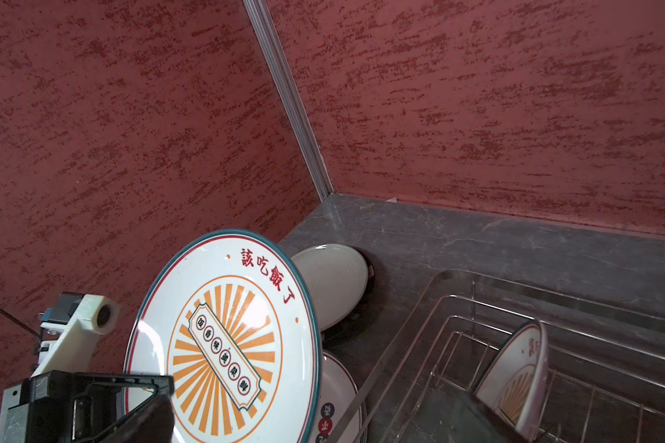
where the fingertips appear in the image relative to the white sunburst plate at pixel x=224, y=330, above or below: below
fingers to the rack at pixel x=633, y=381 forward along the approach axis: 131 mm
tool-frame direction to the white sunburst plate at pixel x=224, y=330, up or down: down
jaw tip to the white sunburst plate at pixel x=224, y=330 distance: 165 mm
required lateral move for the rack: right
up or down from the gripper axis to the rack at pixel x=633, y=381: down
